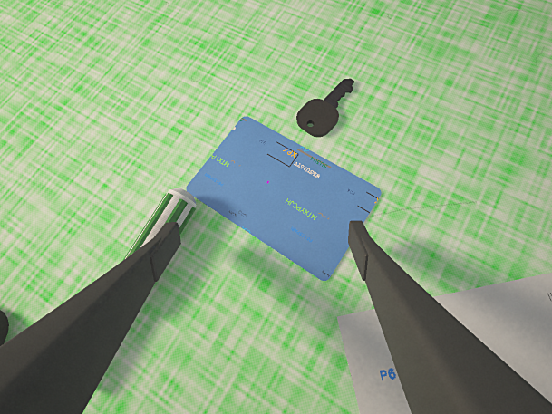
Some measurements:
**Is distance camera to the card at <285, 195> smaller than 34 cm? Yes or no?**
Yes.

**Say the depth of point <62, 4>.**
22.1 cm.

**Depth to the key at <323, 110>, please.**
17.2 cm.

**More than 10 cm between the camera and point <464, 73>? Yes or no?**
Yes.

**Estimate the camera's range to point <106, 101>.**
19.0 cm.

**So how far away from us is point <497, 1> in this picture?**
19.1 cm.

